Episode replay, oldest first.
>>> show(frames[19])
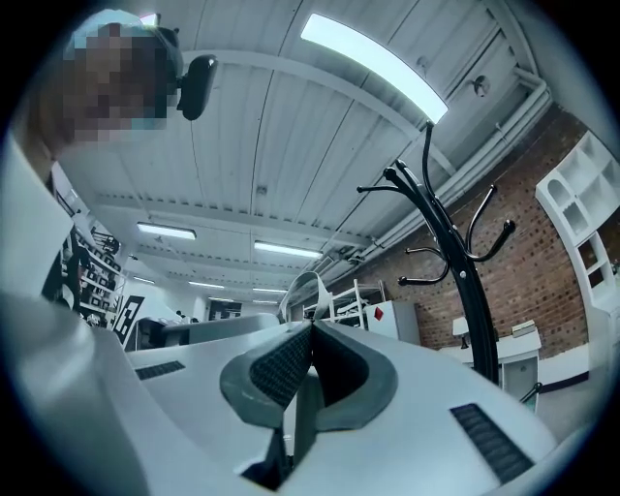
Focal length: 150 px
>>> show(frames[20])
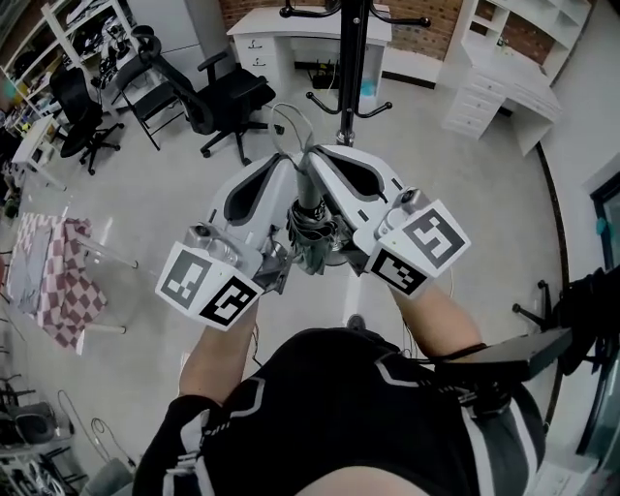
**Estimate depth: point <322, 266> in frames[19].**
The depth is 3.50 meters.

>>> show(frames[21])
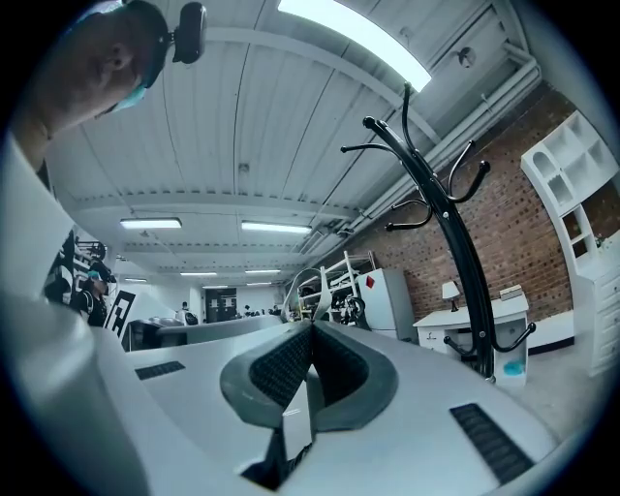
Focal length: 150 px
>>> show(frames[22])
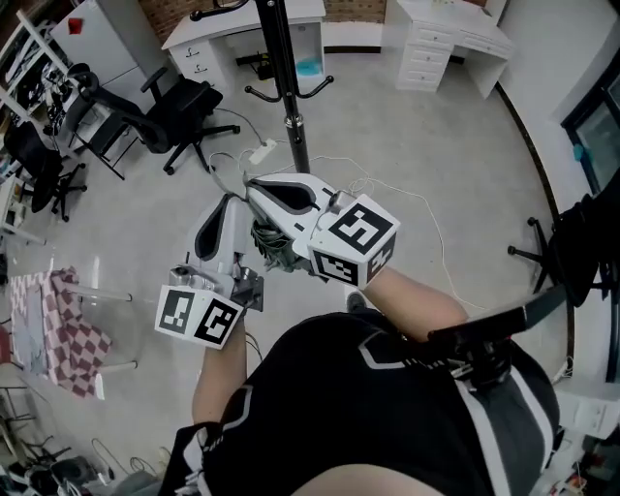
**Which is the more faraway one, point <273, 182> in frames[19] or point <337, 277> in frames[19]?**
Point <337, 277> in frames[19] is further.

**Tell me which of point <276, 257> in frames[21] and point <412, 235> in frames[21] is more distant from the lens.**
Point <276, 257> in frames[21] is further away.

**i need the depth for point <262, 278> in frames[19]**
That's 4.61 meters.

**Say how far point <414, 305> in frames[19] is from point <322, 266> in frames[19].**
About 2.13 meters, straight-line.

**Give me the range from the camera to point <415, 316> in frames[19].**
1.80 meters or so.

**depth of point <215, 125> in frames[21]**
The depth is 1.06 meters.

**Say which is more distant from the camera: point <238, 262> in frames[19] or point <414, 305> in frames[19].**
That would be point <238, 262> in frames[19].

